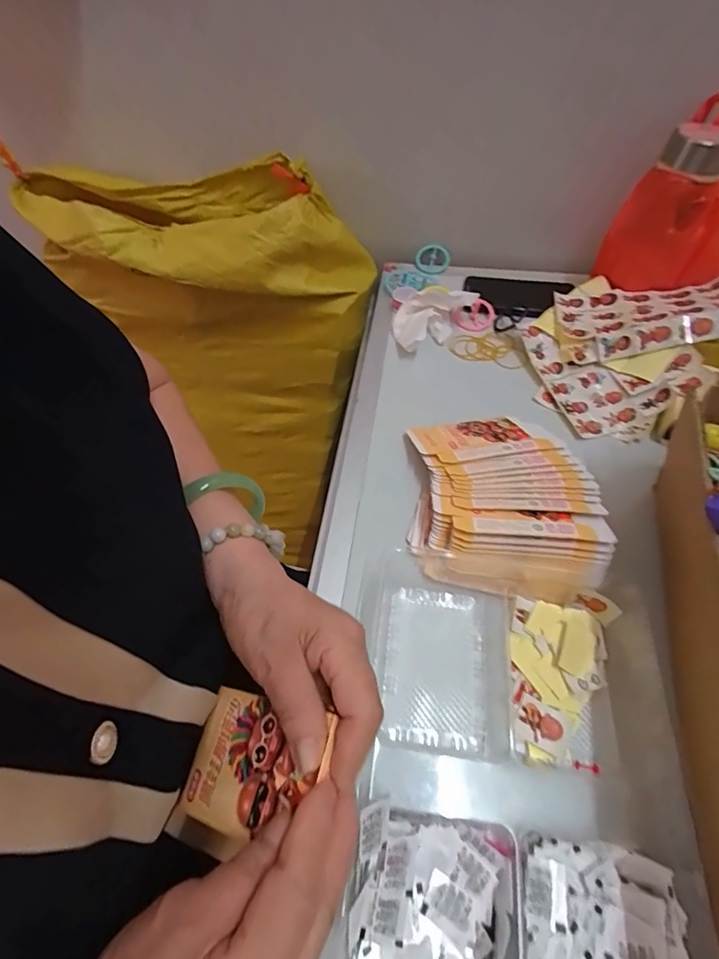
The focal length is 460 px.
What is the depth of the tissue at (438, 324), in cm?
58.8
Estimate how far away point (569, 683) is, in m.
0.342
